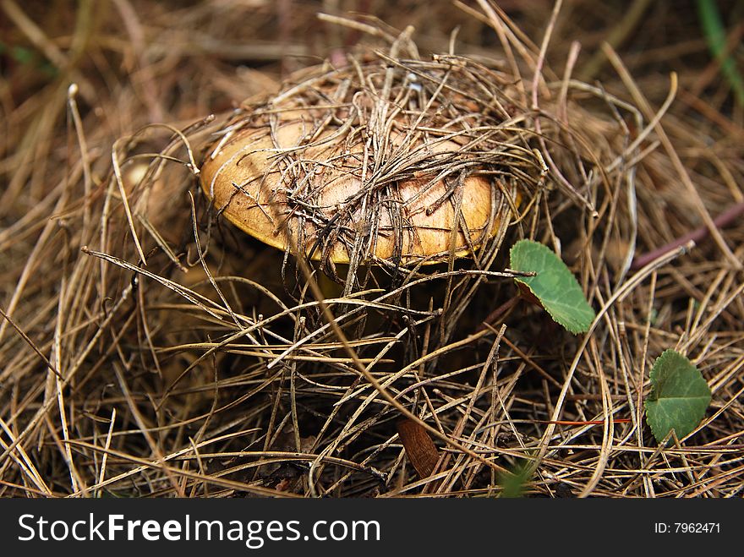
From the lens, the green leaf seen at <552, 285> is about 22.6 centimetres away.
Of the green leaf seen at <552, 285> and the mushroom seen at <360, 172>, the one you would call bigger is the mushroom.
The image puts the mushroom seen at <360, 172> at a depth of 21.7 centimetres.
